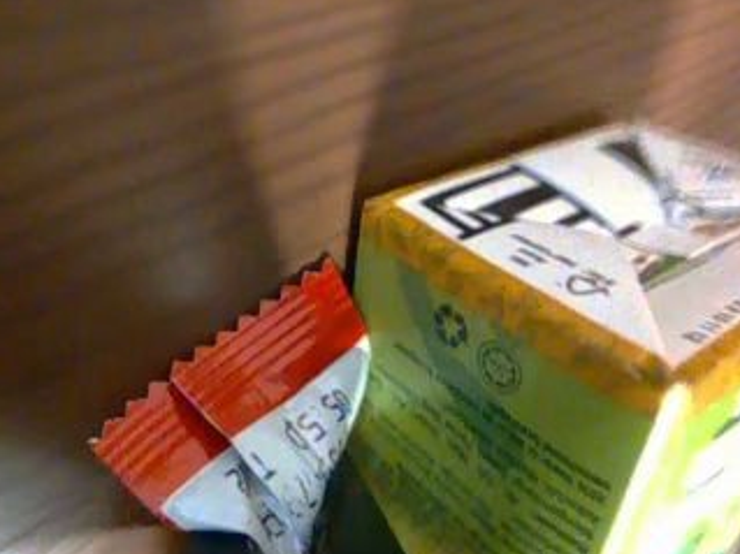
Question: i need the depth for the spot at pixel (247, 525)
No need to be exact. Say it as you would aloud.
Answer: Eight centimetres.

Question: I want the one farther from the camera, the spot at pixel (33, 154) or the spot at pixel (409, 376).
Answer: The spot at pixel (409, 376).

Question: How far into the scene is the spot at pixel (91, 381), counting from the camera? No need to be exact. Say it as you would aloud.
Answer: Seven centimetres.

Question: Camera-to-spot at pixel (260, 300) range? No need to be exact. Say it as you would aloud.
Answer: Nine centimetres.

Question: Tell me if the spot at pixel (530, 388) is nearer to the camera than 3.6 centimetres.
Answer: No.

